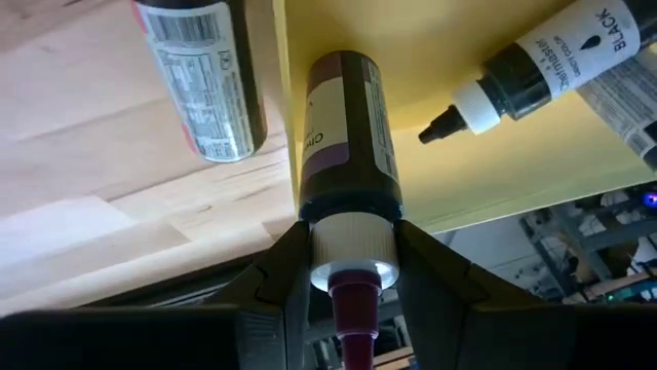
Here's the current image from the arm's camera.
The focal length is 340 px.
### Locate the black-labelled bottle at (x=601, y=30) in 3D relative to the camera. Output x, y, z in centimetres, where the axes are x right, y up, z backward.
(11.2, 6.2, -13.5)

